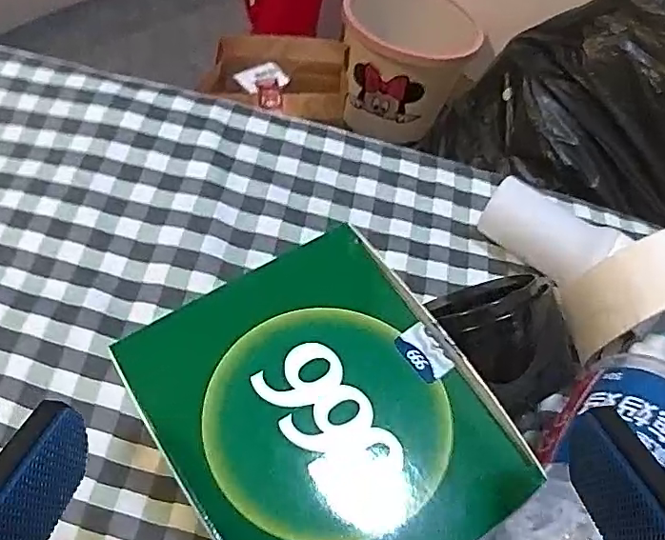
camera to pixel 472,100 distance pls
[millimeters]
807 mm
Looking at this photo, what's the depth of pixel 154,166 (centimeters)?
26.5 cm
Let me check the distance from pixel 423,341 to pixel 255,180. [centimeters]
15.1 cm
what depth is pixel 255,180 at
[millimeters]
274 mm
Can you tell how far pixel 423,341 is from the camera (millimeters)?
150 mm
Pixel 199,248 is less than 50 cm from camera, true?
Yes
